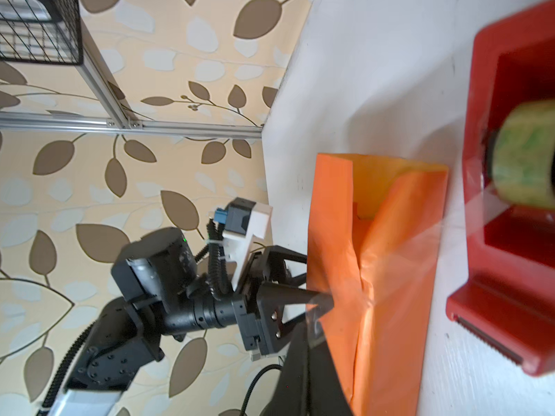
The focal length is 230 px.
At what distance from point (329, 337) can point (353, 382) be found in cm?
4.8

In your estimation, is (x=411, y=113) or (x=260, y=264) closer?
(x=411, y=113)

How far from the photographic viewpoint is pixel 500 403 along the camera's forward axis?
0.153m

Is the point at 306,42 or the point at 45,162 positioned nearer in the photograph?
the point at 306,42

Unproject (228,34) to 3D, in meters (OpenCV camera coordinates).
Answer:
(-0.099, -0.337, 0.491)

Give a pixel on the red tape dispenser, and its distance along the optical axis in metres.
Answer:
[543,252], 0.095 metres

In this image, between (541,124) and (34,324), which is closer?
(541,124)

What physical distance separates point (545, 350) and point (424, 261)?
0.336 ft

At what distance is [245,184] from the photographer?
86.4cm

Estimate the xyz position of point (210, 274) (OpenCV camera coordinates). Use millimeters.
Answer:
(-69, 66, 259)

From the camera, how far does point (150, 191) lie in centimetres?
78.5

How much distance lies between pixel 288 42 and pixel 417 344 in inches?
22.39

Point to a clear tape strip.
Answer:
[417,244]

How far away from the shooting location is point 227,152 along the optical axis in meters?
0.868

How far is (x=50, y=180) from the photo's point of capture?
2.390 ft

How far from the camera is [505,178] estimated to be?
0.276 feet

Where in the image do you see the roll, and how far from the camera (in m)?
(529, 154), 0.076 m

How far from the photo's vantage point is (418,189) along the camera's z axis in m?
0.158

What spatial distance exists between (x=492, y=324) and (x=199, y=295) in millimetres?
262

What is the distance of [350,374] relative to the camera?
8.20 inches
